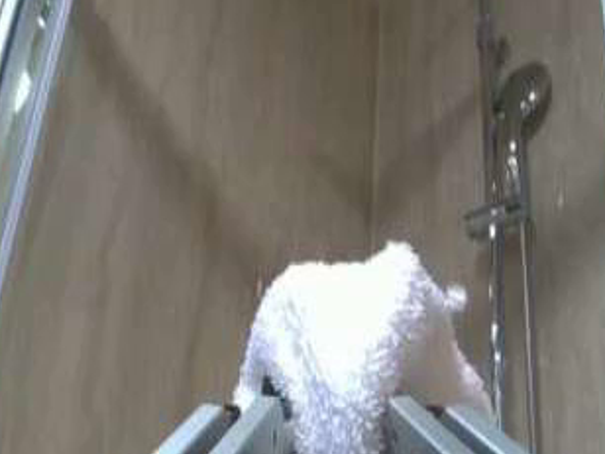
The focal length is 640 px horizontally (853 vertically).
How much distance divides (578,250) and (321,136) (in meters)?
0.596

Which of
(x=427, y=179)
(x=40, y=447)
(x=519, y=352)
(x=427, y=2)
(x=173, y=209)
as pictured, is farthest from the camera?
(x=427, y=2)

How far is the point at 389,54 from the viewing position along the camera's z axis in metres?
1.581

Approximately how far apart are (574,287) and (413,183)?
432 mm

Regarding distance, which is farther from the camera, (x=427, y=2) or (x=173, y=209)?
(x=427, y=2)

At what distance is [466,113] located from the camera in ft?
4.284

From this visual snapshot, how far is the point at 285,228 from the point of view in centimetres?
131.1

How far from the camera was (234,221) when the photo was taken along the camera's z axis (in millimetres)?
1239

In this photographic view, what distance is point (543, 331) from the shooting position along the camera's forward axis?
104.7 cm

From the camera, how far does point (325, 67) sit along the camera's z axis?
1497mm

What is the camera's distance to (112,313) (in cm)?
104.8

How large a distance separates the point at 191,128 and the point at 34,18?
1.853ft

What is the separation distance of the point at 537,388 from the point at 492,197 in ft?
0.842

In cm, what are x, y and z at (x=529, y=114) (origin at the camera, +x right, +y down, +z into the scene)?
(40.8, -15.2, 114.9)

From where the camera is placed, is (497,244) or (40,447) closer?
(40,447)

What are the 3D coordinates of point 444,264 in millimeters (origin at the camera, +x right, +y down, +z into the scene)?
(276, 53, 1246)

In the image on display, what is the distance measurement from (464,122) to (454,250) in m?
0.208

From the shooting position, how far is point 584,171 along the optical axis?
1.062m

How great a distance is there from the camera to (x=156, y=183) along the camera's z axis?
3.788ft

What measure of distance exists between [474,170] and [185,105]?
1.870ft

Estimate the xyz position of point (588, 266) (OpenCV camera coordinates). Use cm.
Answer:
(44.9, 4.6, 101.3)

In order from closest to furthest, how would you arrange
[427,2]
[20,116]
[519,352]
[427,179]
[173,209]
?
[20,116], [519,352], [173,209], [427,179], [427,2]

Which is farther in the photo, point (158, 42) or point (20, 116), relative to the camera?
point (158, 42)
